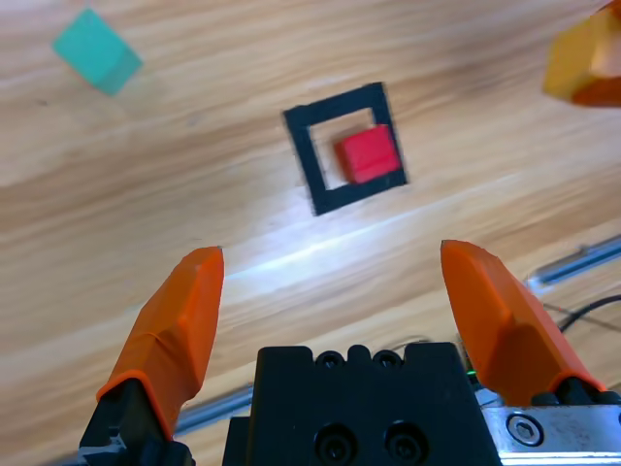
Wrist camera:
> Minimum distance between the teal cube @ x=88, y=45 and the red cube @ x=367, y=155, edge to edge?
17 cm
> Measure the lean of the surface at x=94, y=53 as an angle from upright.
89°
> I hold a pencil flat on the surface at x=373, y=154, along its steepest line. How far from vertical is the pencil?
88°
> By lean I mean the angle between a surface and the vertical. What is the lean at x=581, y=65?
1°
